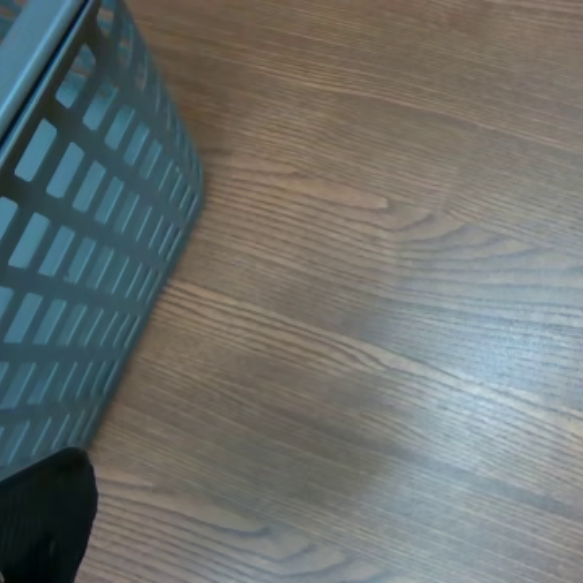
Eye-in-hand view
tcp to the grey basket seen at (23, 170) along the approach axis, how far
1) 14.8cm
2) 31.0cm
1
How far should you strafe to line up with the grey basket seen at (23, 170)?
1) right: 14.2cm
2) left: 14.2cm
2
